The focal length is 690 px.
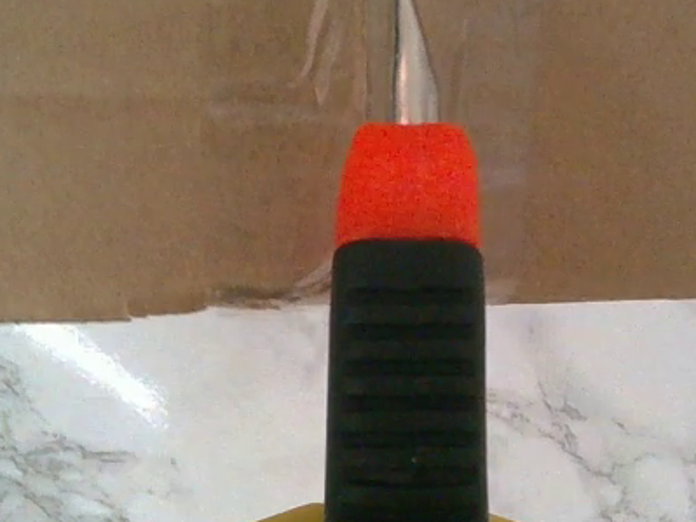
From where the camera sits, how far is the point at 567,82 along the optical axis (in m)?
0.096

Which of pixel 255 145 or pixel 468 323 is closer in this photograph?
pixel 468 323

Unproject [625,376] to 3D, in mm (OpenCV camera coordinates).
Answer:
(128, 53, 307)

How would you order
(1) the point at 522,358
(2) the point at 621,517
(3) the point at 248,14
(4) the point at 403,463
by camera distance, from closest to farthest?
(4) the point at 403,463 → (3) the point at 248,14 → (1) the point at 522,358 → (2) the point at 621,517

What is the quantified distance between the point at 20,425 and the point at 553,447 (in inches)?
9.02

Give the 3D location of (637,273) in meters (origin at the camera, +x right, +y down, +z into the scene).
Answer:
(0.045, 0.002, 0.105)

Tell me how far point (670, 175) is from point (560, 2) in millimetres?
30

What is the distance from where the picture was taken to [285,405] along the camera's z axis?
0.288m

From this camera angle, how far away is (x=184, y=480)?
0.292 m

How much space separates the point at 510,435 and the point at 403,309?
266 mm

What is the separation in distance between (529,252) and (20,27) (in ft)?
0.250

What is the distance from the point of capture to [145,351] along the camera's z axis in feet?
0.894

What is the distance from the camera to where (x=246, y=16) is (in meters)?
0.091

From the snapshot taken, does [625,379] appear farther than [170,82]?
Yes

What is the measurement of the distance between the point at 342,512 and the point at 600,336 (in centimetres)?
26.5

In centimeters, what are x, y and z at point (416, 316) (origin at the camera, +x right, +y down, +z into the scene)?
(0.6, 0.5, 6.2)

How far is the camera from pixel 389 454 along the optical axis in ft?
0.197

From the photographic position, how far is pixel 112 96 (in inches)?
3.68

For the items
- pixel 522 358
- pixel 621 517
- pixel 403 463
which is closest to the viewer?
pixel 403 463

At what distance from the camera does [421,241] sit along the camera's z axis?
0.205 feet

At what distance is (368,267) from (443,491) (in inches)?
0.82

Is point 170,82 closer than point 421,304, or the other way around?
point 421,304

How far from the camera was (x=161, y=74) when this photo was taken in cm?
9.3
